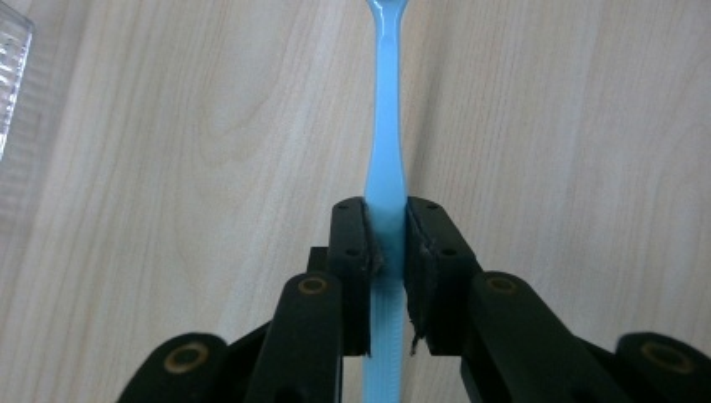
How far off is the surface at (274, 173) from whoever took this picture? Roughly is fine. Approximately 16 centimeters
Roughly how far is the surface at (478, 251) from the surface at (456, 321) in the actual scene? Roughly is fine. Approximately 9 centimeters
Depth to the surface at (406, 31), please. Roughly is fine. Approximately 17 centimeters
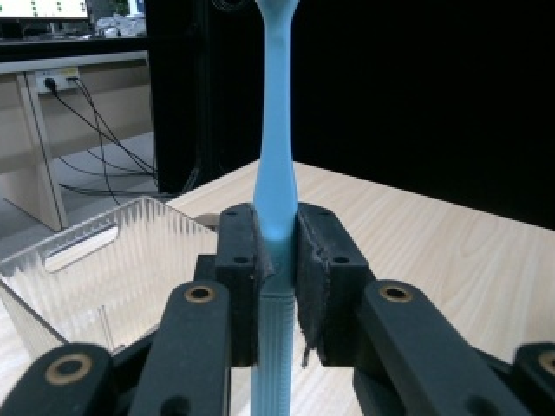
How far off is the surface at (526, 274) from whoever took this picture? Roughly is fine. Approximately 39 centimeters
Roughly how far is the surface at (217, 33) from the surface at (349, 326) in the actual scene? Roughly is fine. Approximately 130 centimeters
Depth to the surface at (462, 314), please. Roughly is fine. Approximately 34 centimeters
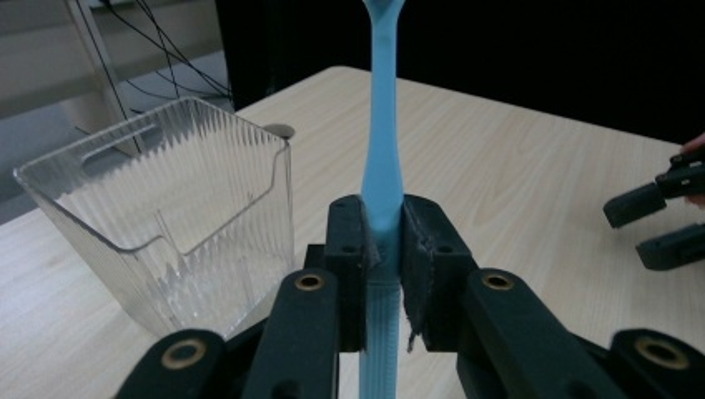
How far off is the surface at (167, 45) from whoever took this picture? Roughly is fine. Approximately 141 centimeters
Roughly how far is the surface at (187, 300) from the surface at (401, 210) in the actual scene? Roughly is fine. Approximately 14 centimeters
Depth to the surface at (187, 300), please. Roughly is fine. Approximately 18 centimeters
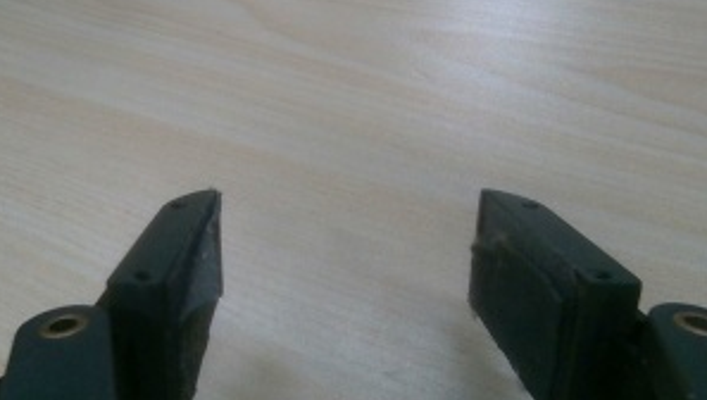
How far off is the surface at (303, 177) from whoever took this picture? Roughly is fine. Approximately 16 centimeters
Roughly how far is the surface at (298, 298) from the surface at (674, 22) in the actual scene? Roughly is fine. Approximately 16 centimeters
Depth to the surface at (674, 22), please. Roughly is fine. Approximately 18 centimeters
